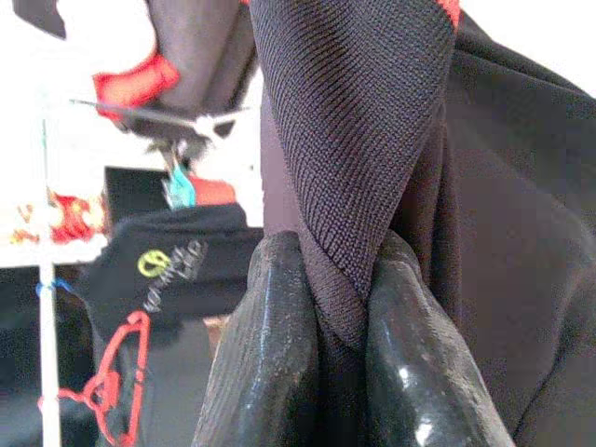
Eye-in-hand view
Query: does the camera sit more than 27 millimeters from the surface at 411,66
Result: yep
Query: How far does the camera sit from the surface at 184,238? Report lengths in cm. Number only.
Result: 92.4
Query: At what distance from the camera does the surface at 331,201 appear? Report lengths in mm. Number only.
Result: 63
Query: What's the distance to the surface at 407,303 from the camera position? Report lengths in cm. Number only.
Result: 6.1
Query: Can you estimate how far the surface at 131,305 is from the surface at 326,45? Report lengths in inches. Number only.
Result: 37.9
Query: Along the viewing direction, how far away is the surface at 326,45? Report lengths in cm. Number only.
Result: 6.6
